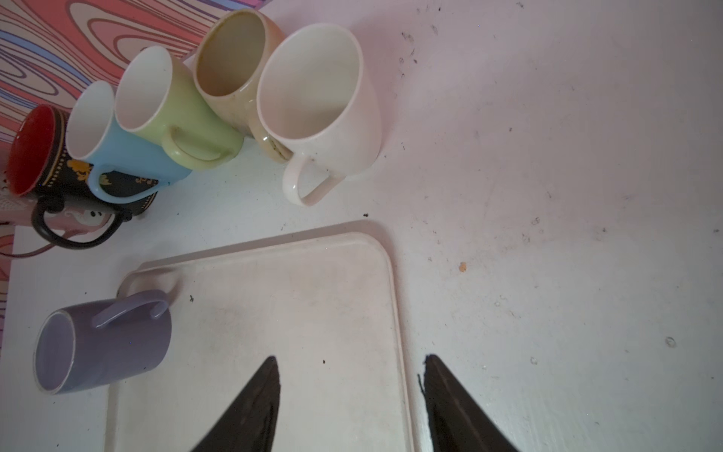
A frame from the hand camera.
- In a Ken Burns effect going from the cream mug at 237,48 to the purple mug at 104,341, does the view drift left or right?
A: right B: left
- B
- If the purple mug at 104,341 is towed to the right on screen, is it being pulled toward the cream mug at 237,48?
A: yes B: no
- A
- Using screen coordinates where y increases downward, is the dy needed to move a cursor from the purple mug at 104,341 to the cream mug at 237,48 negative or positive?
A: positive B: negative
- B
